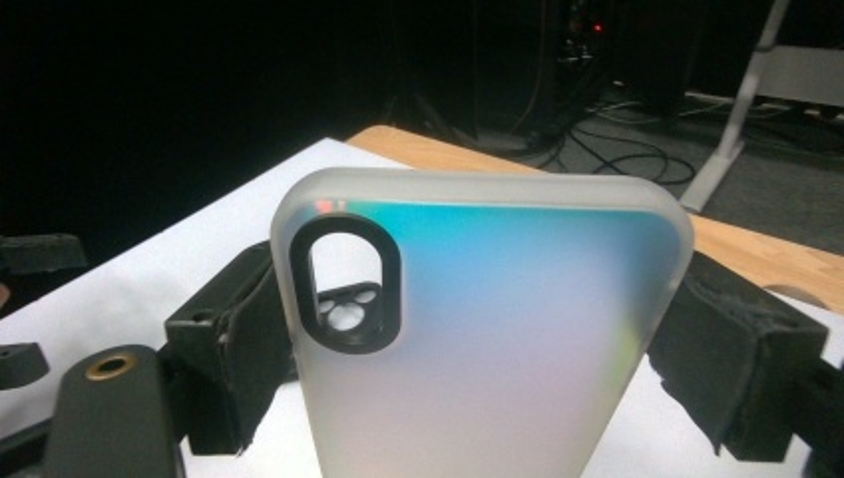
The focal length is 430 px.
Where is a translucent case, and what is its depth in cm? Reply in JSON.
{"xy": [478, 349], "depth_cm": 7.6}
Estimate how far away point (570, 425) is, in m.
0.088
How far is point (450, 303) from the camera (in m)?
0.071
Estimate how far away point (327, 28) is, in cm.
131.9
